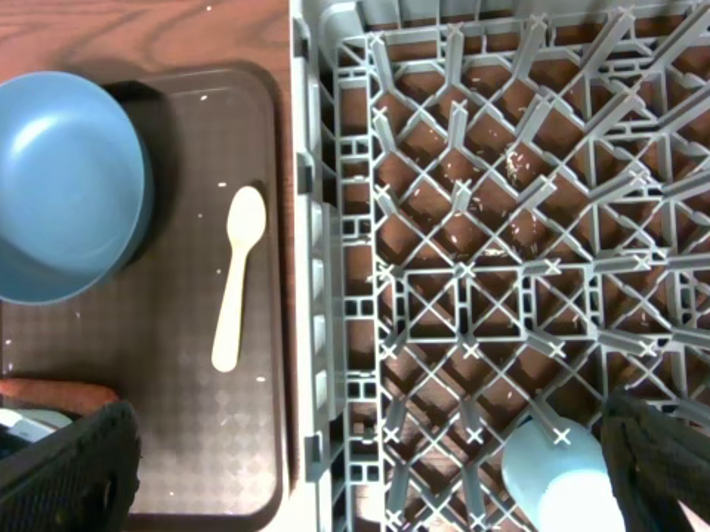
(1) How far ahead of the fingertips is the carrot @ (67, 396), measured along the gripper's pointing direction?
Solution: 26.0 centimetres.
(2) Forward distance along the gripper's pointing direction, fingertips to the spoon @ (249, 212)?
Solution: 32.5 centimetres.
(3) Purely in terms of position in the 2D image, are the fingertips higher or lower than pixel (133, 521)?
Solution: Higher.
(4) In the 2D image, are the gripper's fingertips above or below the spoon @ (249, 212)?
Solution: Below.
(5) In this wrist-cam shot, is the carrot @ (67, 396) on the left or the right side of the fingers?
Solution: Left.
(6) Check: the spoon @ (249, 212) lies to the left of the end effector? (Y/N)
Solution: Y.
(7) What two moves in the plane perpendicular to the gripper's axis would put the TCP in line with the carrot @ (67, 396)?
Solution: Left: 26.1 centimetres, down: 21.1 centimetres.
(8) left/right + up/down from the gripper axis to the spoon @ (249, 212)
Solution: Left: 9.9 centimetres, down: 6.1 centimetres.
